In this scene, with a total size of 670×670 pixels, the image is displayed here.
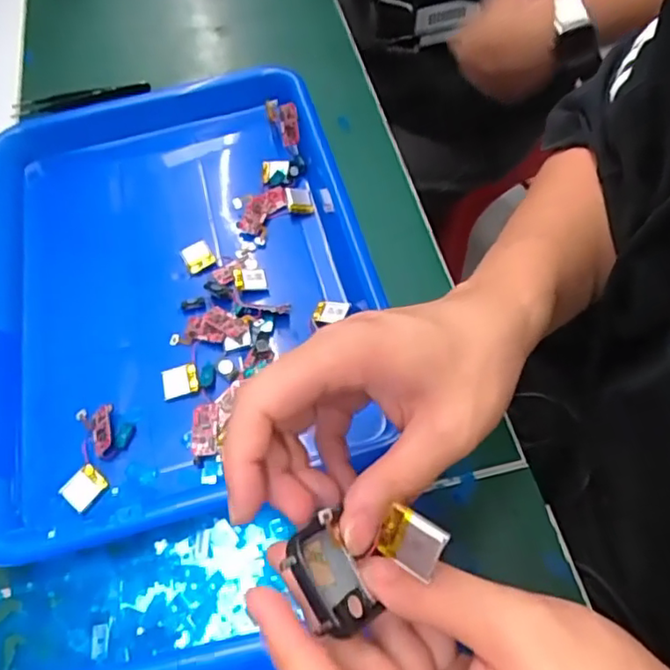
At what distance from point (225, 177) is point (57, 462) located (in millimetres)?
233

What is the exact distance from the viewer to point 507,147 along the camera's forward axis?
2.403 feet

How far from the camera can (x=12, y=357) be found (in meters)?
0.372

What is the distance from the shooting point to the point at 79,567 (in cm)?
32.9

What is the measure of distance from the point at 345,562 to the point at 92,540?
0.155m

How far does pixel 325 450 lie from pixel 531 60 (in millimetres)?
386

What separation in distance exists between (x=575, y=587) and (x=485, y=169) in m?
0.554

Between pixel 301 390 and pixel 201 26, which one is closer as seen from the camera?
pixel 301 390

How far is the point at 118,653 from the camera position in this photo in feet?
1.012

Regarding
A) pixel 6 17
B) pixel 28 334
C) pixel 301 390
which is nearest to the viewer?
pixel 301 390

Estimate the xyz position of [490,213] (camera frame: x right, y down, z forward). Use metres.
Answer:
(0.232, -0.184, 0.903)

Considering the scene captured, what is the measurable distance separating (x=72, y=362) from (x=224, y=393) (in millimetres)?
105

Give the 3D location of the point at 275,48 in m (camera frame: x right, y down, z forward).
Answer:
(-0.054, -0.259, 0.534)

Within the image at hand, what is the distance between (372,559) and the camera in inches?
8.78

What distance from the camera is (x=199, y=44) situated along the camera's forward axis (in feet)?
1.730

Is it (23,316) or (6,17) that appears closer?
(23,316)

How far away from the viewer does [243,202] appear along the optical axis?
0.433m

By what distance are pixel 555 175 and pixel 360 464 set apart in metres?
0.219

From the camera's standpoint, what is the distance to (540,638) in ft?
0.634

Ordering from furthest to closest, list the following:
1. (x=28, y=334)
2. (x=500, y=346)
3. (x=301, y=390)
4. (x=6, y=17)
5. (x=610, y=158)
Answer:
(x=6, y=17) > (x=28, y=334) > (x=610, y=158) > (x=500, y=346) > (x=301, y=390)

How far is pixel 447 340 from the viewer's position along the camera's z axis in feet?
0.776

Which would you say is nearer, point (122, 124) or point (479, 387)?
point (479, 387)

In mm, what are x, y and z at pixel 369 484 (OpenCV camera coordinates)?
(13, 56, 231)
